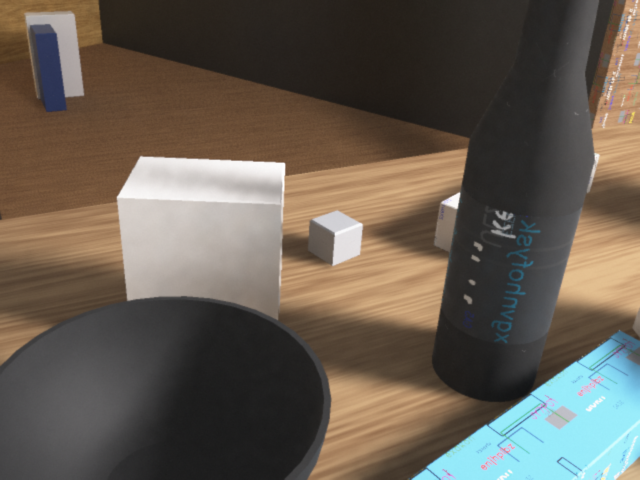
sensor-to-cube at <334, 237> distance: 47.7 cm
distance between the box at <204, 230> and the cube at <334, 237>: 13.2 cm
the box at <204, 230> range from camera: 36.7 cm
